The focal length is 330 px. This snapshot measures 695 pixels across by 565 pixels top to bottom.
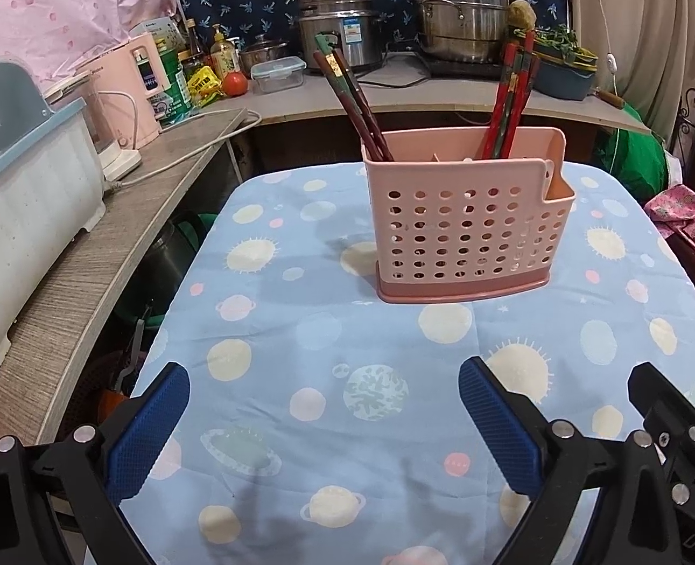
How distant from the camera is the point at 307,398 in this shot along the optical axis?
26.0cm

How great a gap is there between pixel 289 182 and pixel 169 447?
0.404 meters

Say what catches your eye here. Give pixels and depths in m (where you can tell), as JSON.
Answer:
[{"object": "pink perforated utensil holder", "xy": [469, 217], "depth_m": 0.240}, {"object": "wood-grain counter", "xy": [68, 281], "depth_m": 0.295}, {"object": "rice cooker", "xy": [339, 36], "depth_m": 0.720}, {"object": "pink appliance", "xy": [132, 88]}, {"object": "steel steamer pot", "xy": [461, 7], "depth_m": 0.569}, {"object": "tabletop", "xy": [321, 346], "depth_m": 0.293}]

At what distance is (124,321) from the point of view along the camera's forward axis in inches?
21.44

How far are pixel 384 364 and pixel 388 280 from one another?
7.7 cm

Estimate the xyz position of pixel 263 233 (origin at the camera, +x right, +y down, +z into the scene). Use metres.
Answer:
(-0.108, -0.063, 0.415)

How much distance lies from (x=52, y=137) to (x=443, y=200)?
432mm

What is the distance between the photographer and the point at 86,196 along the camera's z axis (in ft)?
1.084

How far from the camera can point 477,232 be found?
0.250m

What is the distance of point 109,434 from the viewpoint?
0.063 meters

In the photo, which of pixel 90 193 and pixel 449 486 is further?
pixel 90 193

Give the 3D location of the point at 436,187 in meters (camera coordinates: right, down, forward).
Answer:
(0.064, -0.066, 0.222)

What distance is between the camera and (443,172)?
0.211 m

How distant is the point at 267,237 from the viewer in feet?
1.339

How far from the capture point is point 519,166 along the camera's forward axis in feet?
0.666

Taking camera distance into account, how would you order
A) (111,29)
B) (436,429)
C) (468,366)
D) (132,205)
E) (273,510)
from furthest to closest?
(111,29) → (132,205) → (436,429) → (273,510) → (468,366)

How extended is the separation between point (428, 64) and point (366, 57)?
18.9cm

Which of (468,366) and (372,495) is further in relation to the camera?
(372,495)
